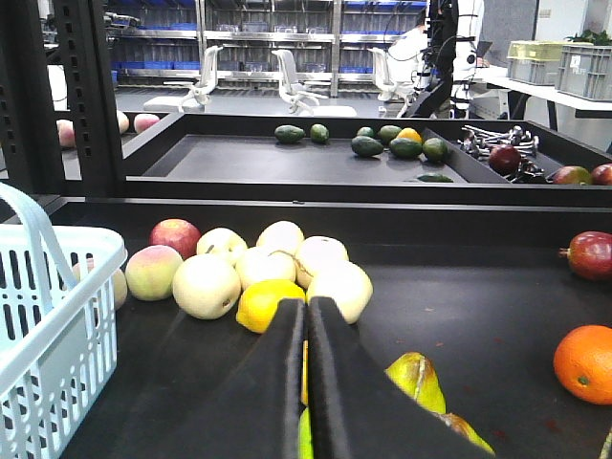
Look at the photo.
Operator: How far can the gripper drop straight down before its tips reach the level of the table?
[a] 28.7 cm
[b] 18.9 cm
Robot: [a]
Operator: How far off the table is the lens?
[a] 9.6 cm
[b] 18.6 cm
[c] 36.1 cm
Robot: [c]
